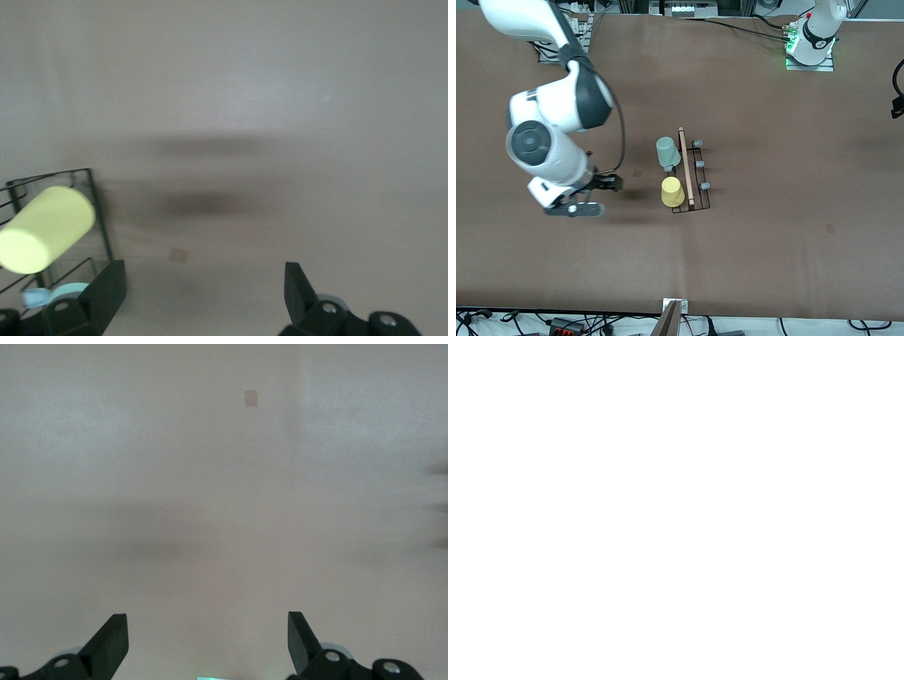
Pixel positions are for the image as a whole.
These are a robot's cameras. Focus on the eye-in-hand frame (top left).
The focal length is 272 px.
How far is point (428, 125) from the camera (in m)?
0.385
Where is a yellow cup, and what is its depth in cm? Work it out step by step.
Position in the image: (42, 229)
Edge pixels: (23, 208), (63, 253)
Size in the image = √((63 - 23)² + (253 - 208)²) = 60 px
Real size ≈ 6.3 cm
Depth = focal length × real size / size in the image = 272 × 6.3 / 60 = 28.6 cm
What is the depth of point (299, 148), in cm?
39.6
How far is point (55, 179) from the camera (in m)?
0.415
